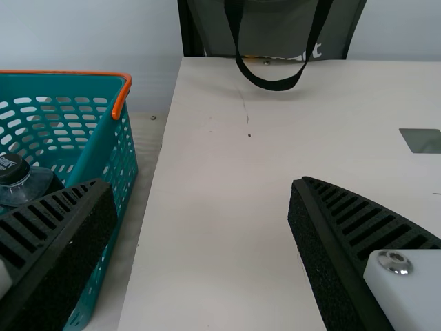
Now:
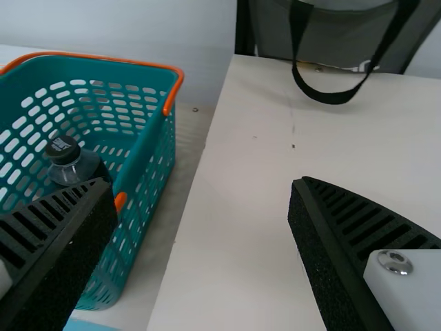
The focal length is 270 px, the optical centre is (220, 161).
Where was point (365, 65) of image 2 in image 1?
[305, 51]
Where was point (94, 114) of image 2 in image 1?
[45, 132]
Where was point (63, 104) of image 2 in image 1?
[9, 125]
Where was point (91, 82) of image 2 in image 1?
[37, 99]
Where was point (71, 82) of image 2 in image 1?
[15, 101]
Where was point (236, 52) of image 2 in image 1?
[185, 55]
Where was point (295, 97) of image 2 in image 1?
[246, 90]
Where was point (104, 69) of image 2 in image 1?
[49, 83]
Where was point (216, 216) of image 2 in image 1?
[179, 213]
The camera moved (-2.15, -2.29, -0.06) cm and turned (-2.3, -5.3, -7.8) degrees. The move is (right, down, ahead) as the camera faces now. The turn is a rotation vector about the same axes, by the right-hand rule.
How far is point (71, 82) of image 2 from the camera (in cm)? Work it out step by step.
In image 1: (15, 101)
Lens distortion: small
Without the rotation = (15, 101) rotated by (2.3, 5.3, 7.8) degrees = (60, 69)
Disparity in y = 69 − 82 = -13 px
Pixels from centre = 69 − 161 = -92 px
Depth = (focal length × move down − pixels from centre × move ahead) / disparity = (270 × (-2.29) − (-92) × (-0.06)) / (-13) = (-618.3 − 5.52) / (-13) = -623.82 / (-13) = 48.0 cm
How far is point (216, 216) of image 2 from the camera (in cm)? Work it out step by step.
In image 1: (179, 213)
Lens distortion: small
Without the rotation = (179, 213) rotated by (2.3, 5.3, 7.8) degrees = (199, 197)
Disparity in y = 197 − 216 = -19 px
Pixels from centre = 197 − 161 = 36 px
Depth = (focal length × move down − pixels from centre × move ahead) / disparity = (270 × (-2.29) − 36 × (-0.06)) / (-19) = (-618.3 − (-2.16)) / (-19) = -616.14 / (-19) = 32.4 cm
